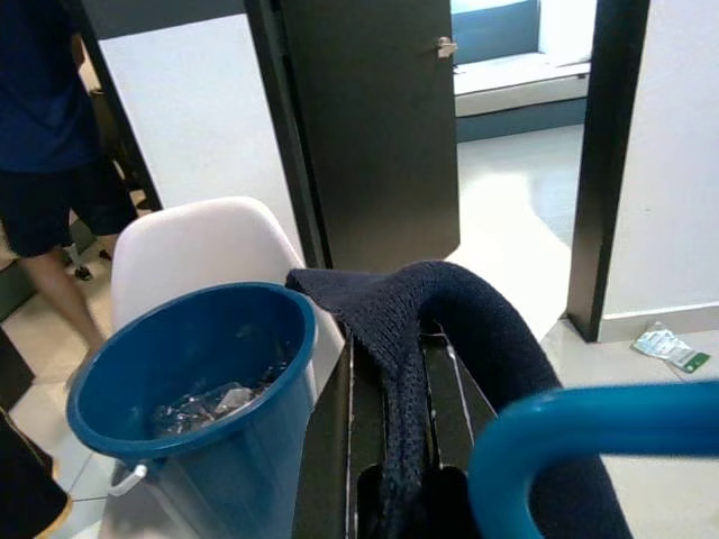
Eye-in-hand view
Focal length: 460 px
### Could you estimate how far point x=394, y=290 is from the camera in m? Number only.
0.09

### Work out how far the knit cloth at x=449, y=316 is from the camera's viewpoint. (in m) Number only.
0.10

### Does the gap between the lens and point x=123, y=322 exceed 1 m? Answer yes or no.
No

